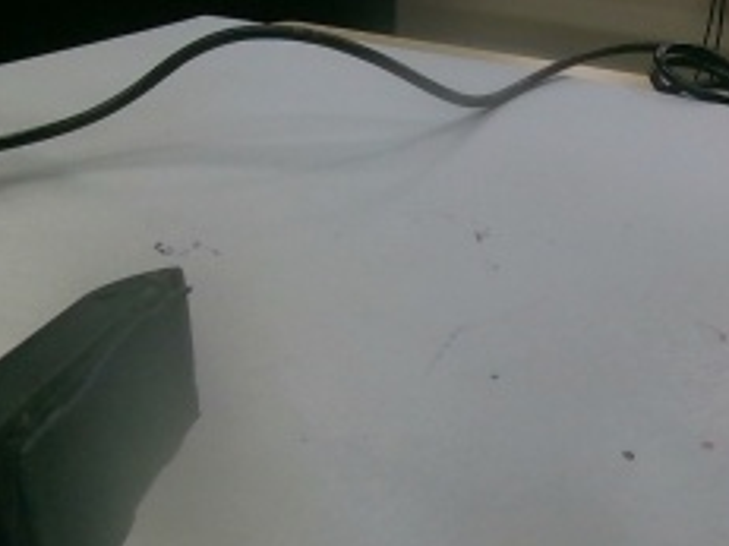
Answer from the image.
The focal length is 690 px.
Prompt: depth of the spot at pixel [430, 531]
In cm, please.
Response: Approx. 16.4 centimeters.

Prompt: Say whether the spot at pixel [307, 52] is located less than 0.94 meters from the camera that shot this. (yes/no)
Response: Yes.

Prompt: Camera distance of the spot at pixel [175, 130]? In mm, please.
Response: Approx. 414 millimeters.

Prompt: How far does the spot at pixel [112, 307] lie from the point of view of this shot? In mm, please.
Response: Approx. 85 millimeters.

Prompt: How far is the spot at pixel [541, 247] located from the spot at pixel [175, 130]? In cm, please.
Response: Approx. 24.2 centimeters.

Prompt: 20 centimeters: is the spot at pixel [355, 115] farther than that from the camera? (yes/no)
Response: Yes.

